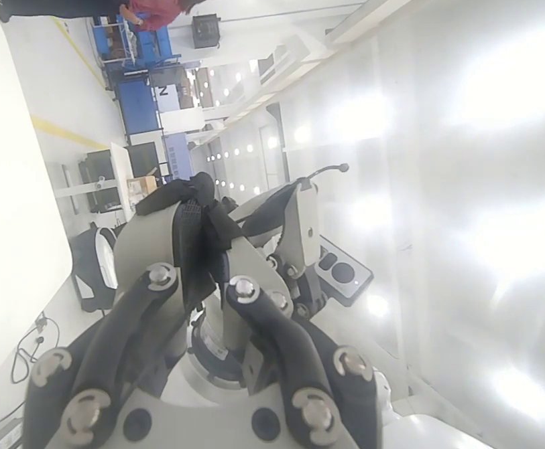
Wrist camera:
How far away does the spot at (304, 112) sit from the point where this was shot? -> 6.26 m
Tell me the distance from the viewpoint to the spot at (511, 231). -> 3.69 m
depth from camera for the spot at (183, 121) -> 6.23 m
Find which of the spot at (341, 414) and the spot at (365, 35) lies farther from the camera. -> The spot at (365, 35)
